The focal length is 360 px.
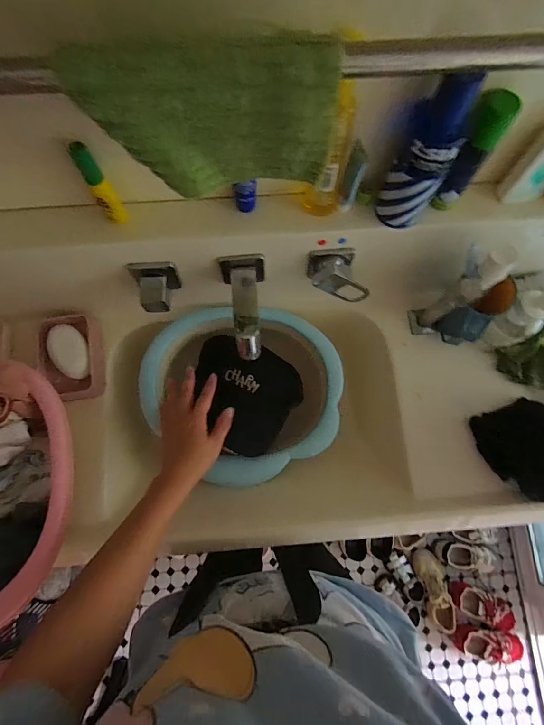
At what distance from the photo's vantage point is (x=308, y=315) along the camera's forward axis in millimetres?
711

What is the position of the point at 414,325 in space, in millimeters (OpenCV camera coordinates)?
(235, -61, 588)

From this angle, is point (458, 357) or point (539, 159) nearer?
point (539, 159)

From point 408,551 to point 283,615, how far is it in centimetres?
106.1

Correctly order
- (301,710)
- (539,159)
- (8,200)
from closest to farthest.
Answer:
(301,710) < (539,159) < (8,200)

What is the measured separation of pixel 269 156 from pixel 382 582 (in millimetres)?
1394

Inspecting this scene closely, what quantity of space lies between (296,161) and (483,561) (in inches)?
56.37

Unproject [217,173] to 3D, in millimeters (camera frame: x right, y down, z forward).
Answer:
(-45, -157, 296)

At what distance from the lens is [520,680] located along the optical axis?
1184 mm

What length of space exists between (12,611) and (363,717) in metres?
0.370

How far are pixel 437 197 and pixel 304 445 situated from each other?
388 mm

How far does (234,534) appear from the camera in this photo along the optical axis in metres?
0.506

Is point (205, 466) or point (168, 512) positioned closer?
point (168, 512)

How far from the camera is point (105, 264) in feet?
1.987

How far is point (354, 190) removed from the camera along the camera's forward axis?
405mm

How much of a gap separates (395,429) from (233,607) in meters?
0.339

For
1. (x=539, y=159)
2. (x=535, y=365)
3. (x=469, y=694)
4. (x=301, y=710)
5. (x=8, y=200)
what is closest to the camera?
(x=301, y=710)

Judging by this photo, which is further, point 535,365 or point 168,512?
point 535,365

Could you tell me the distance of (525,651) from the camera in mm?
1207

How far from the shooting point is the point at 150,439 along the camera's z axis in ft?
1.916

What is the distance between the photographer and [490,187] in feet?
1.456

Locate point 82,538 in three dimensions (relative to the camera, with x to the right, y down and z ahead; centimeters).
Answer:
(-26.0, 24.1, 48.9)

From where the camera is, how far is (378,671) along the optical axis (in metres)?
0.274
